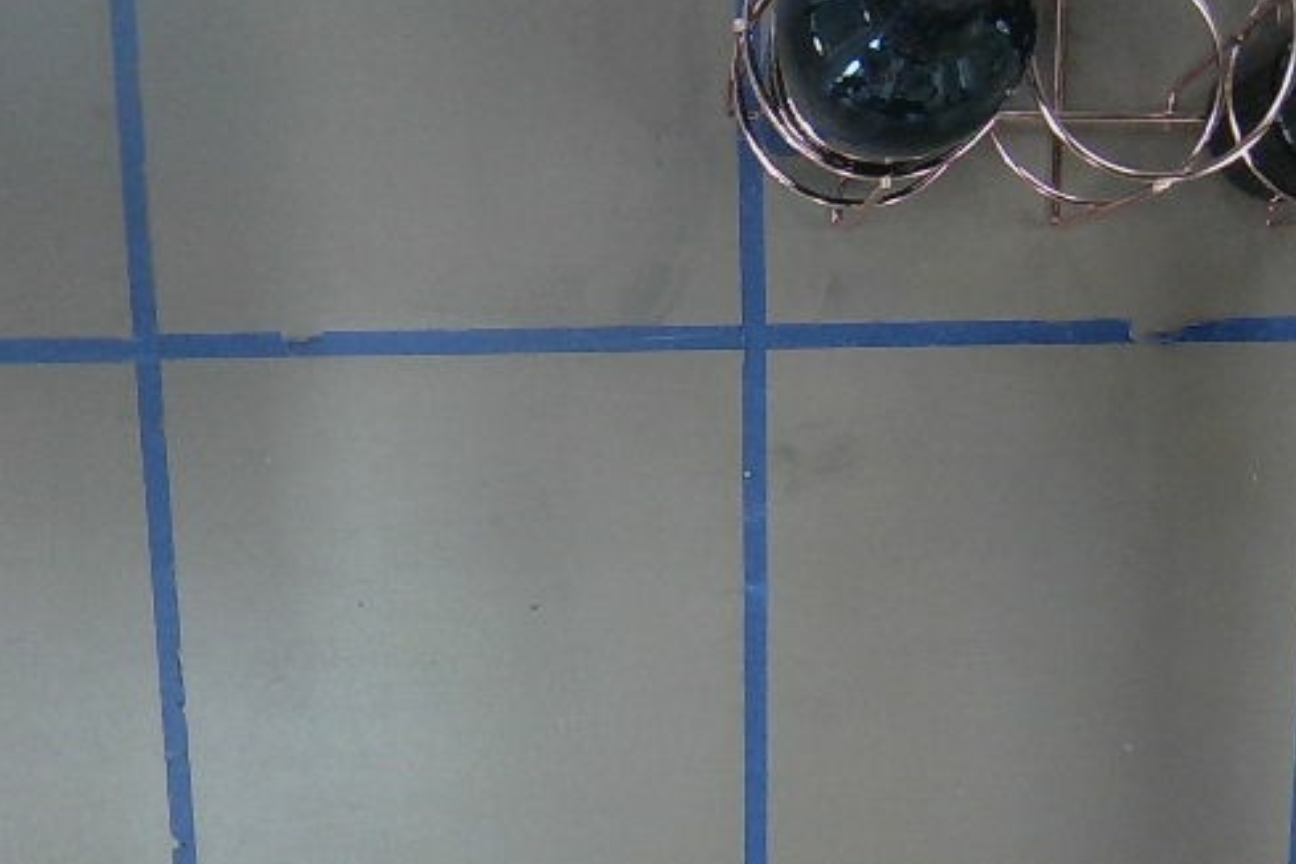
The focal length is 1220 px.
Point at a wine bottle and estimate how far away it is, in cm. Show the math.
Pixel: (902, 43)
Opposite edges: (775, 56), (1026, 56)
Span in pixels = 1026 - 775 = 251 px
True span ≈ 6.7 cm
Depth = focal length · true span / span in pixels = 1220 · 6.7 / 251 = 32.6 cm
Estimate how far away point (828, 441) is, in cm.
50.5
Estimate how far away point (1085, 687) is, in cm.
52.4
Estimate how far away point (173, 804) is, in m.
0.52
